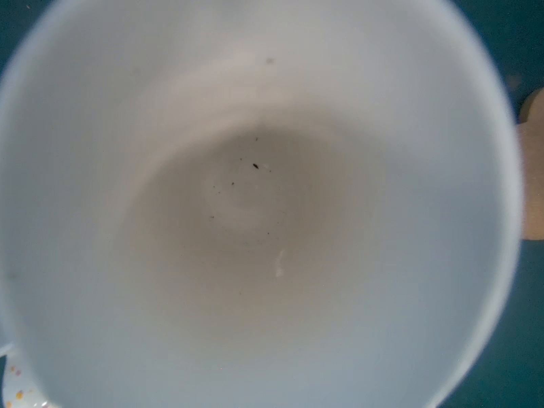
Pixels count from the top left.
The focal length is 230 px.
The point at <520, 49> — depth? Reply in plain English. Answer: It's roughly 21.9 cm from the lens.
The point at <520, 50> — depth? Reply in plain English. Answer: It's roughly 21.9 cm from the lens.
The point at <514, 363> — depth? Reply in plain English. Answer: It's roughly 22.3 cm from the lens.
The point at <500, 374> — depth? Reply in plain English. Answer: It's roughly 22.2 cm from the lens.
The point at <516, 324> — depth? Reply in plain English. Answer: It's roughly 22.4 cm from the lens.
